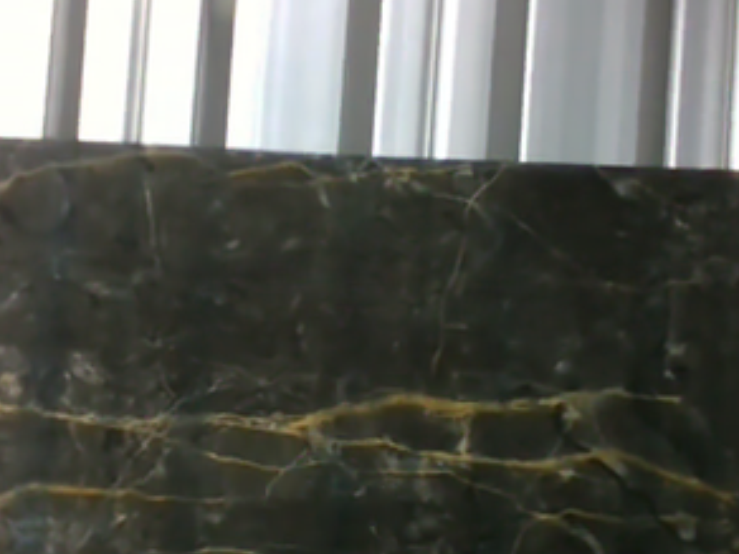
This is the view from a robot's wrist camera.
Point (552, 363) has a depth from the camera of 29.6 cm.
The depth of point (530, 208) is 30.0 cm.
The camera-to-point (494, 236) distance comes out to 29.9 cm.
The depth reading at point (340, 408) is 29.7 cm.
